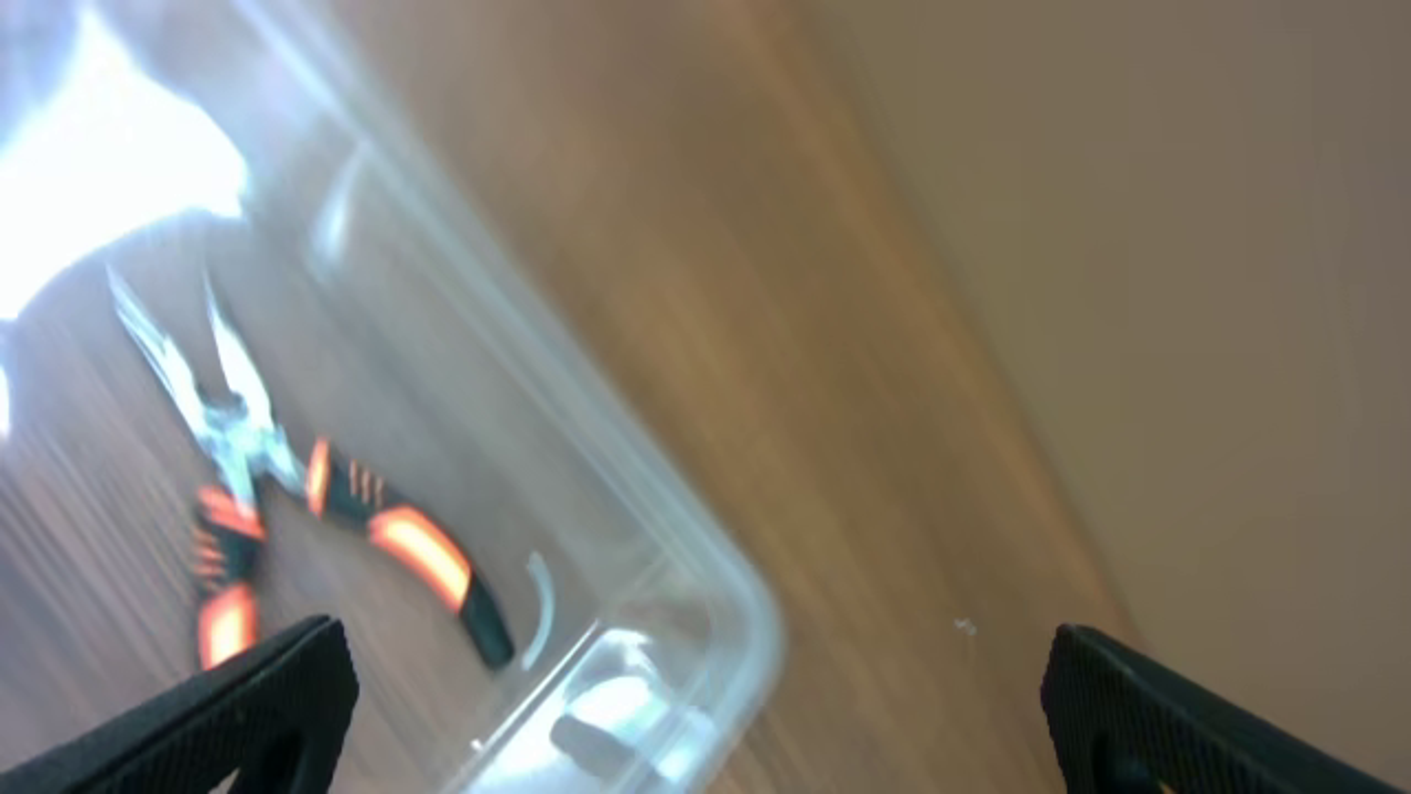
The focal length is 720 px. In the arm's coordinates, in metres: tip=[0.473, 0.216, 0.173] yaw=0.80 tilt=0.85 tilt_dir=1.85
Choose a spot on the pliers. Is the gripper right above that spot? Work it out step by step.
Pliers: at (237, 431)
Where the gripper would land: (440, 618)
Error right in the image ≈ -0.072 m
Error up in the image ≈ 0.060 m
Image right, in the arm's axes = (cos(yaw), sin(yaw)) = (cos(0.80), sin(0.80)) = (0.697, 0.717)
Image up, in the arm's axes = (-sin(yaw), cos(yaw)) = (-0.717, 0.697)
Move = error right * image right + error up * image up = -0.072 * (0.697, 0.717) + 0.060 * (-0.717, 0.697) = (-0.093, -0.010) m
Goal = tip + move = (0.473, 0.216) + (-0.093, -0.010) = (0.380, 0.206) m
Length of the move = sqrt((-0.093)^2 + (-0.010)^2) = 0.094 m
Lined up (within 0.02 m)? 0.094 >= 0.02, so no
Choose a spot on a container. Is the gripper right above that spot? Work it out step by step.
Container: at (212, 157)
Where the gripper would land: (440, 618)
Error right in the image ≈ -0.095 m
Error up in the image ≈ 0.158 m
Image right, in the arm's axes = (cos(yaw), sin(yaw)) = (cos(0.80), sin(0.80)) = (0.697, 0.717)
Image up, in the arm's axes = (-sin(yaw), cos(yaw)) = (-0.717, 0.697)
Move = error right * image right + error up * image up = -0.095 * (0.697, 0.717) + 0.158 * (-0.717, 0.697) = (-0.180, 0.042) m
Goal = tip + move = (0.473, 0.216) + (-0.180, 0.042) = (0.293, 0.258) m
Length of the move = sqrt((-0.180)^2 + 0.042^2) = 0.185 m
Lined up (within 0.02 m)? 0.185 >= 0.02, so no
